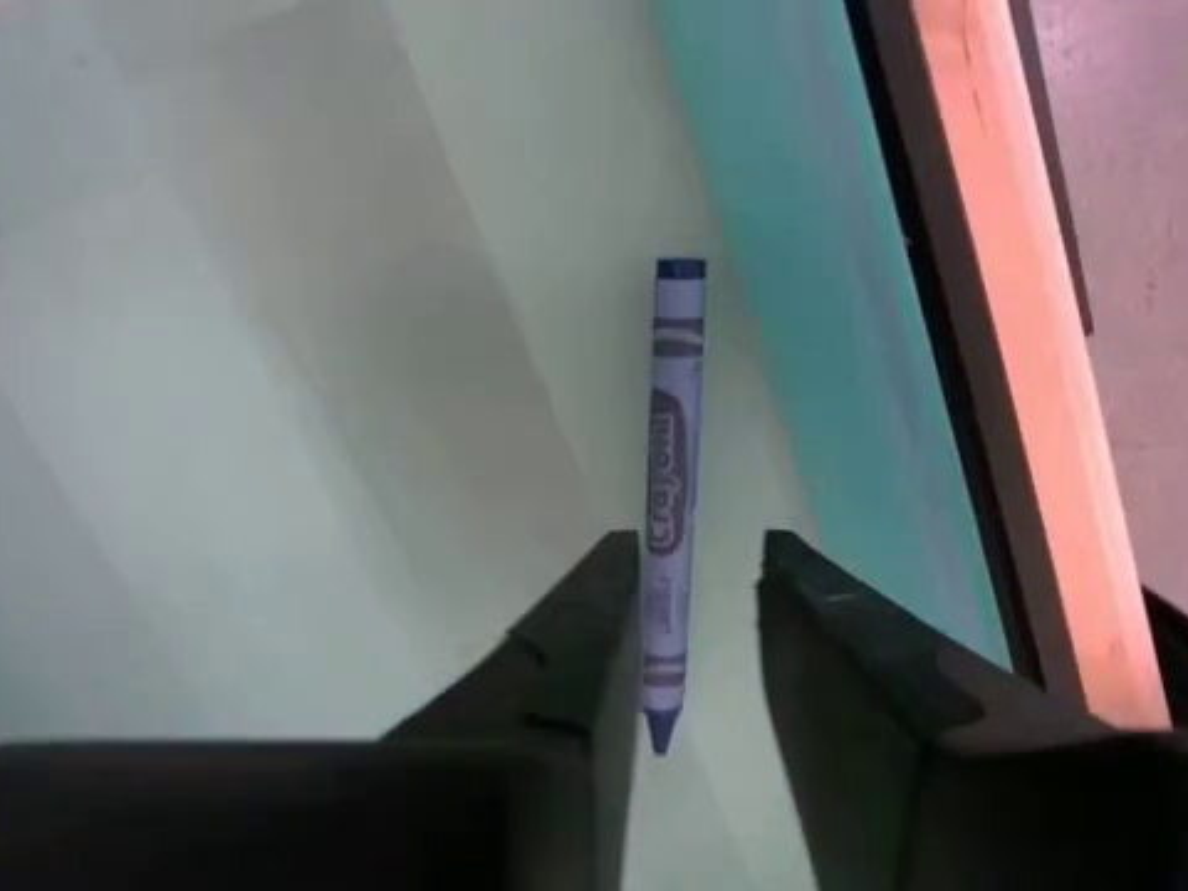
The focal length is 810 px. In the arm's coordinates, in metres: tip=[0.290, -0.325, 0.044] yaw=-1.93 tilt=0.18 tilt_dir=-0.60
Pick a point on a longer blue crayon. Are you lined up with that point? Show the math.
Longer blue crayon: pixel (679, 273)
Where the gripper would land: (692, 511)
Gap right in the picture ≈ -0.002 m
Gap up in the picture ≈ 0.040 m
Picture right, in the arm's axes = (cos(yaw), sin(yaw)) = (cos(-1.93), sin(-1.93)) = (-0.352, -0.936)
Picture up, in the arm's axes = (-sin(yaw), cos(yaw)) = (0.936, -0.352)
Move = gap right × picture right + gap up × picture up = -0.002 × (-0.352, -0.936) + 0.040 × (0.936, -0.352) = (0.038, -0.012) m
New position = tip + move = (0.290, -0.325) + (0.038, -0.012) = (0.328, -0.337) m
Length of the move = √(0.038² + (-0.012)²) = 0.040 m
Lined up (within 0.02 m)? 0.040 ≥ 0.02, so no
